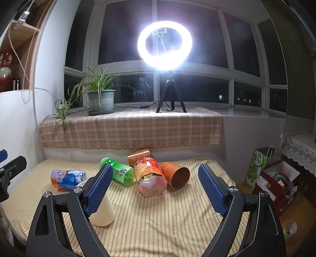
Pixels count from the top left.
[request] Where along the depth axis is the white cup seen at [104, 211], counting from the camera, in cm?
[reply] 18.4 centimetres
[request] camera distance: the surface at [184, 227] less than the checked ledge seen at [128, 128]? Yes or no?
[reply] yes
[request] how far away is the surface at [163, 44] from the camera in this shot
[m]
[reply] 0.450 metres
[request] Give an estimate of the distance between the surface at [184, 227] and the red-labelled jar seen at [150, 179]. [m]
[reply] 0.142 metres
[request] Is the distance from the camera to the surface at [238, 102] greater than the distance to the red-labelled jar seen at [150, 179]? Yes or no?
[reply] yes
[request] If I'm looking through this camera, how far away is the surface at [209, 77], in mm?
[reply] 1125 millimetres
